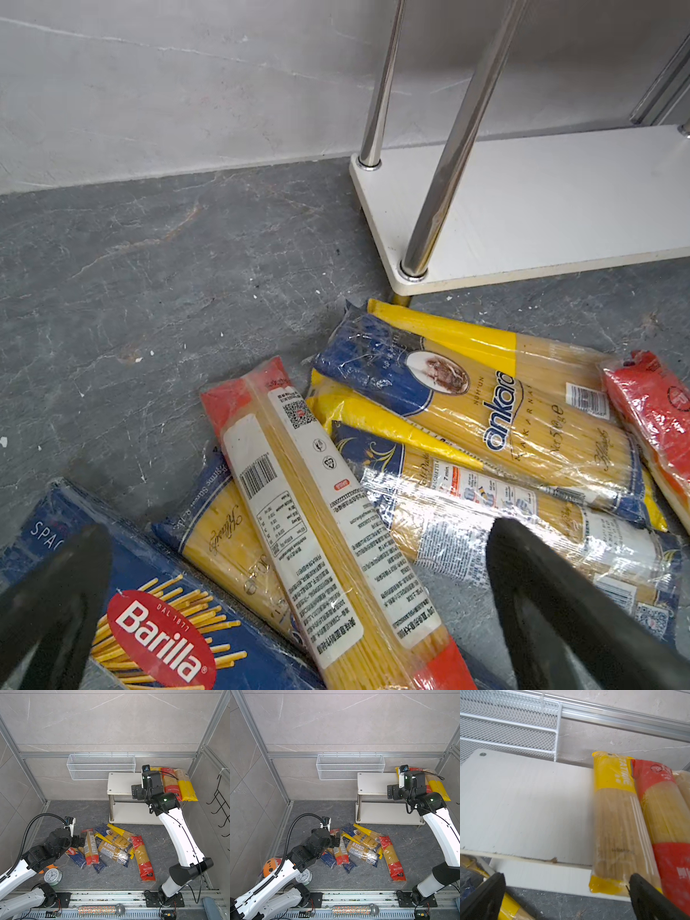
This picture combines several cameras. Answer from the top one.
What's the horizontal offset of the dark blue cardboard Barilla box near <162, 646> from the tool tip in this view? Reply in plain English. Measured sideways from the fingers, the position of the dark blue cardboard Barilla box near <162, 646> is 86 mm to the left.
teleop check: sideways distance from claw to the labelled bag near <316, 524>? Reply in plain English. Taken left-right from the claw, the labelled bag near <316, 524> is located 14 mm to the right.
What's the approach-axis offset to the dark blue cardboard Barilla box near <162, 646> from the fingertips? Reply in plain English. Along the tool axis, the dark blue cardboard Barilla box near <162, 646> sits beyond the tool tip by 73 mm.
